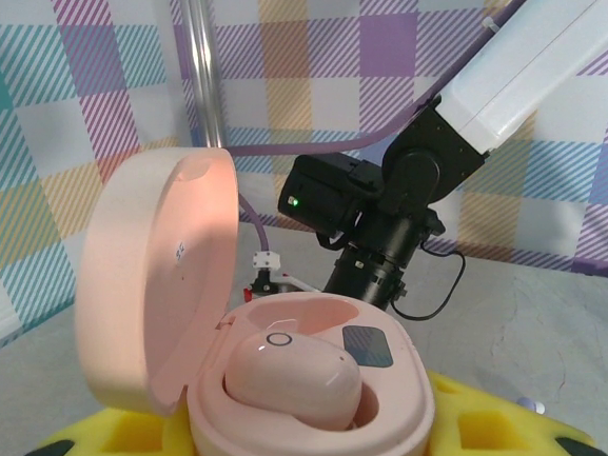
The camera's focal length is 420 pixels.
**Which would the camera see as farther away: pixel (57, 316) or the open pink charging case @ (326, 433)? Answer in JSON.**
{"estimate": "pixel (57, 316)"}

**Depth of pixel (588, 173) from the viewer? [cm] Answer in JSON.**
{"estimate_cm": 58.3}

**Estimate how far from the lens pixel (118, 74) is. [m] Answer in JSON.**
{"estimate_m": 0.625}

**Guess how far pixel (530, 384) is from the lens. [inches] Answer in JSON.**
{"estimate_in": 15.3}

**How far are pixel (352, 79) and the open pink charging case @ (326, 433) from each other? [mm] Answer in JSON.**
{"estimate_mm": 685}

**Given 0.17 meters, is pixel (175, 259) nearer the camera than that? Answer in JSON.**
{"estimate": true}

